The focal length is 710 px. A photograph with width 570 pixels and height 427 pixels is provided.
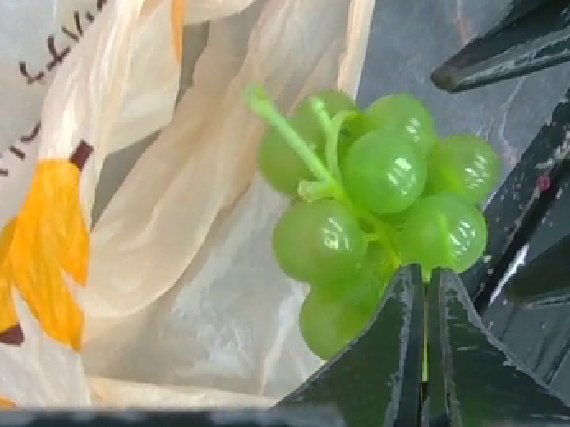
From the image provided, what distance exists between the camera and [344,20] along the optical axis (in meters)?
0.300

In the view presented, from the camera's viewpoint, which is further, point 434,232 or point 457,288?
point 434,232

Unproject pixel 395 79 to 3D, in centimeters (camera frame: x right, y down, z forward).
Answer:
(6.4, -7.8, 40.7)

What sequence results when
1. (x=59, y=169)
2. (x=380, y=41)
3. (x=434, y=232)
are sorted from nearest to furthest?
(x=434, y=232) < (x=59, y=169) < (x=380, y=41)

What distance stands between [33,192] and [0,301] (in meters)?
0.032

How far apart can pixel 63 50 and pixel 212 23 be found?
4.60 inches

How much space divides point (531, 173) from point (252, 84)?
20.1 centimetres

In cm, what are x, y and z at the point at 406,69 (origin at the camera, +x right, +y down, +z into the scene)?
(7.1, -8.4, 41.0)

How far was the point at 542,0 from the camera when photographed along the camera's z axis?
0.643ft

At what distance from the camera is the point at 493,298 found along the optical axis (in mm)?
403

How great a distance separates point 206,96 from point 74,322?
0.143 m

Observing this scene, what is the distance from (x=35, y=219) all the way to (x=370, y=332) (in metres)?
0.133

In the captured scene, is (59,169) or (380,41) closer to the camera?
(59,169)

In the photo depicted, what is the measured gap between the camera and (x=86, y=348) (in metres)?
0.303

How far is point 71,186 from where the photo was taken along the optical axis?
0.212 meters

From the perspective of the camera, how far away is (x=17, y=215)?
0.213 m

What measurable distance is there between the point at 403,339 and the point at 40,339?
14.6 cm

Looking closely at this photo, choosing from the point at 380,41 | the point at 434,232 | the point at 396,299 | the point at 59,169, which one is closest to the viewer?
the point at 396,299

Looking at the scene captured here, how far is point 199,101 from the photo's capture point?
13.15 inches

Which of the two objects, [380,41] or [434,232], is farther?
[380,41]

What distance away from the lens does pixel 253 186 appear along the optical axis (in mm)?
316

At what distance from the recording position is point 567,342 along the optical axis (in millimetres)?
410

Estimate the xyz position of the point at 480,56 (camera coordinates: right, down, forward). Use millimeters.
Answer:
(52, -42, 184)
